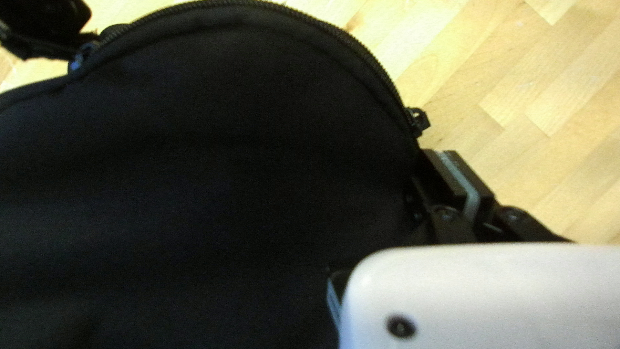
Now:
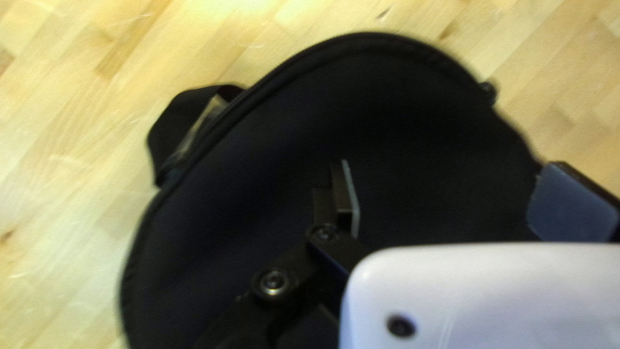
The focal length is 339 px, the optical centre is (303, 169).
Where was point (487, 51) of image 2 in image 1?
[397, 44]
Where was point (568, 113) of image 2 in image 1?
[496, 114]
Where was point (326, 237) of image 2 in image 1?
on the gripper
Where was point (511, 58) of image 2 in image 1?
[426, 51]
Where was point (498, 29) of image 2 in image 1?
[409, 19]
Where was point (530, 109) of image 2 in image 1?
[451, 109]
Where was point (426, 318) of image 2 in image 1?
on the gripper
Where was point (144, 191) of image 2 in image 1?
hidden
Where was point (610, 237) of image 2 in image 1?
on the gripper
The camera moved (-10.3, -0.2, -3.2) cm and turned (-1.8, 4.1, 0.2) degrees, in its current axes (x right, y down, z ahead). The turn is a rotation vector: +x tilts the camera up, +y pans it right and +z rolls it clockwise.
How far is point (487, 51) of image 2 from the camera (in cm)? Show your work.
Same point in image 1: (397, 44)
Lens distortion: small
Without the rotation = (397, 44) rotated by (1.8, -4.1, -0.2) degrees = (372, 34)
Parallax in x = 372 - 487 = -115 px
Pixels from centre = 372 - 303 = 69 px
Depth = (focal length * move right - pixels from centre * move ahead) / parallax = (339 * (-10.3) - 69 * (-3.2)) / (-115) = (-3491.7 - (-220.8)) / (-115) = -3270.9 / (-115) = 28.4 cm
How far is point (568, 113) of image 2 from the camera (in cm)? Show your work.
Same point in image 1: (496, 114)
Lens distortion: small
Without the rotation = (496, 114) rotated by (1.8, -4.1, -0.2) degrees = (466, 105)
Parallax in x = 466 - 568 = -102 px
Pixels from centre = 466 - 303 = 163 px
Depth = (focal length * move right - pixels from centre * move ahead) / parallax = (339 * (-10.3) - 163 * (-3.2)) / (-102) = (-3491.7 - (-521.6)) / (-102) = -2970.1 / (-102) = 29.1 cm
